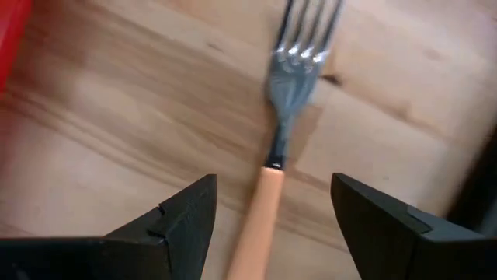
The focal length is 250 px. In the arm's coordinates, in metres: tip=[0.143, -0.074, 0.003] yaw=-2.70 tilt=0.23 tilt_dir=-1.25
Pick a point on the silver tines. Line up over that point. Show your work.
Silver tines: at (299, 47)
Where the gripper would land: (275, 179)
Gap right in the image: about 0.010 m
Gap up in the image: about 0.059 m
Image right, in the arm's axes = (cos(yaw), sin(yaw)) = (cos(-2.70), sin(-2.70)) = (-0.904, -0.427)
Image up, in the arm's axes = (-sin(yaw), cos(yaw)) = (0.427, -0.904)
Move = gap right * image right + gap up * image up = 0.010 * (-0.904, -0.427) + 0.059 * (0.427, -0.904) = (0.016, -0.058) m
Goal = tip + move = (0.143, -0.074) + (0.016, -0.058) = (0.159, -0.132) m
Distance to move = sqrt(0.016^2 + (-0.058)^2) = 0.060 m
Already lined up (within 0.02 m)? 0.060 >= 0.02, so no
